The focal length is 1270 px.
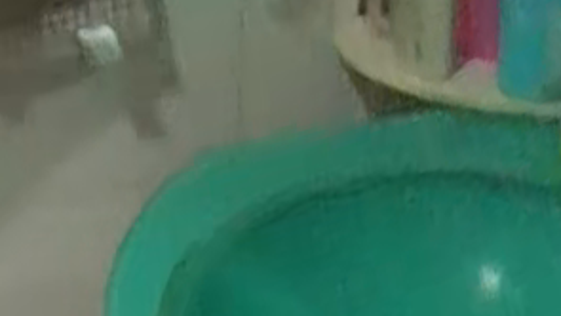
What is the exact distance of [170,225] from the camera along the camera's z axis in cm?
97.8

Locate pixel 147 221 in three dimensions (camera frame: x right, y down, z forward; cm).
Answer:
(-9.9, 4.7, 95.3)

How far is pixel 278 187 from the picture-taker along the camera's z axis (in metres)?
1.008

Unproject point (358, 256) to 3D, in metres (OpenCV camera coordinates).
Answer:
(0.065, 0.081, 1.063)

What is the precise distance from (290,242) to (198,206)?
9.4 centimetres

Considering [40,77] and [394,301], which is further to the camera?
[394,301]

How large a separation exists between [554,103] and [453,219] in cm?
12.8

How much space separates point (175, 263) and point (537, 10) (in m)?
0.387

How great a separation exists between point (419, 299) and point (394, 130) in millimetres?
145

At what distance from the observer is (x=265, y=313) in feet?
3.456

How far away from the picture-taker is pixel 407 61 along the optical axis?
1.205 metres

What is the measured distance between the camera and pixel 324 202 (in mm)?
1027

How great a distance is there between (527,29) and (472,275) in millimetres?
218

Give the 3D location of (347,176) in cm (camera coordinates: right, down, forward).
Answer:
(5.4, 1.5, 103.3)

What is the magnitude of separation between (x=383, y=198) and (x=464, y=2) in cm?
31.3

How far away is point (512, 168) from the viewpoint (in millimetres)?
1038

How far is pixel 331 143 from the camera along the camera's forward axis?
1.016m

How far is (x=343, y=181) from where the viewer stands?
102.8 centimetres

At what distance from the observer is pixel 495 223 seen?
104.6 centimetres

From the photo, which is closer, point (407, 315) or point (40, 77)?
point (40, 77)
